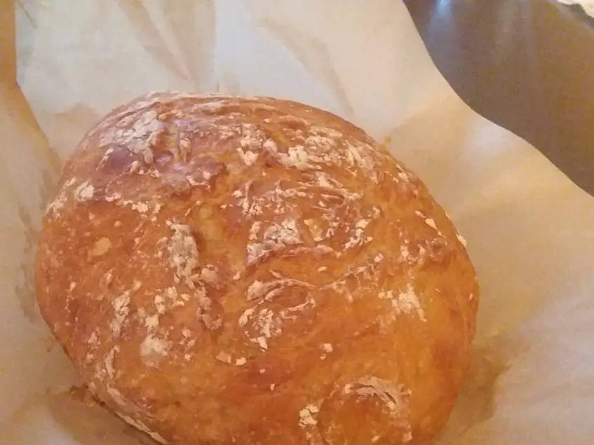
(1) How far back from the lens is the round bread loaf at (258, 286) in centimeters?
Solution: Roughly 46.9 centimeters.
